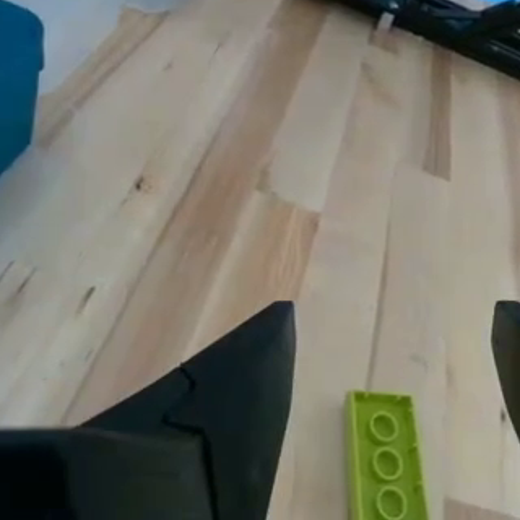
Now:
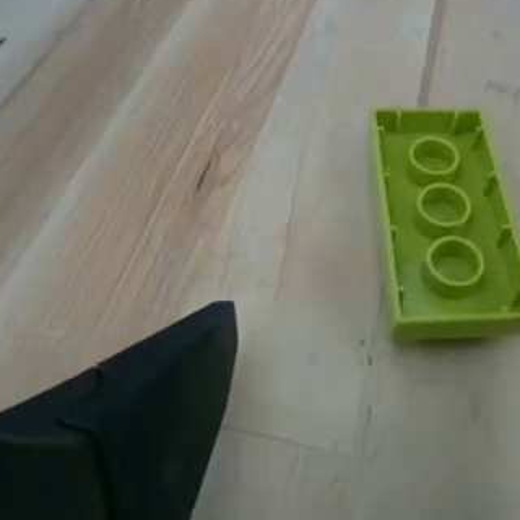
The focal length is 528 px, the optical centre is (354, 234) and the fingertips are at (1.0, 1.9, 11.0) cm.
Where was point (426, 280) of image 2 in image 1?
[376, 516]
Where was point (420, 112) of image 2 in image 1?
[378, 394]
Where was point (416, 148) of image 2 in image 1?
[374, 420]
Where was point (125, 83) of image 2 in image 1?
[184, 337]
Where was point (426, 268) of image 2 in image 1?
[376, 509]
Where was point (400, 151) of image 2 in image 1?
[365, 421]
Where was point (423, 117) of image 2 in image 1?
[379, 398]
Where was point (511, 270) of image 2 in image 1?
[420, 510]
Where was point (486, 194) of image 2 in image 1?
[410, 454]
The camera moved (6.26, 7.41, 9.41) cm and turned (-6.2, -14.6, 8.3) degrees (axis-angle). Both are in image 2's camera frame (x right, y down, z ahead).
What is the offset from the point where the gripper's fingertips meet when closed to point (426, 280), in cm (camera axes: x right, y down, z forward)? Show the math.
Match in image 1: (376, 516)
Lens distortion: small
With the camera's turn undone = (376, 516) rotated by (6.2, 14.6, -8.3) degrees = (548, 443)
Shift in y = 443 - 280 = 163 px
Pixels from centre = 443 - 234 = 209 px
Depth = (focal length * move down - pixels from centre * move ahead) / shift = (528 * 7.41 - 209 * 9.41) / 163 = (3912.48 - 1966.69) / 163 = 1945.79 / 163 = 11.9 cm
Right of the camera = (x - centre x) * depth / focal length = (426 - 354) * 11.9 / 528 = 1.6 cm
Down from the camera = (y - centre y) * depth / focal length = (280 - 234) * 11.9 / 528 = 1.0 cm
Offset = (right, down, depth) - fingertips = (1.6, 1.0, 11.9) - (1.0, 1.9, 11.0) = (0.6, -0.9, 0.9) cm
Is that point where the fingertips would close? maybe
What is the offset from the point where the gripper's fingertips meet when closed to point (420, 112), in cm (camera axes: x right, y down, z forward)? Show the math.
Match in image 1: (378, 394)
Lens distortion: small
With the camera's turn undone = (378, 394) rotated by (6.2, 14.6, -8.3) degrees = (534, 325)
Shift in y = 325 - 112 = 213 px
Pixels from centre = 325 - 234 = 91 px
Depth = (focal length * move down - pixels from centre * move ahead) / shift = (528 * 7.41 - 91 * 9.41) / 213 = (3912.48 - 856.31) / 213 = 3056.17 / 213 = 14.3 cm
Right of the camera = (x - centre x) * depth / focal length = (420 - 354) * 14.3 / 528 = 1.8 cm
Down from the camera = (y - centre y) * depth / focal length = (112 - 234) * 14.3 / 528 = -3.3 cm
Offset = (right, down, depth) - fingertips = (1.8, -3.3, 14.3) - (1.0, 1.9, 11.0) = (0.8, -5.2, 3.3) cm
Is that point where the fingertips would close? no
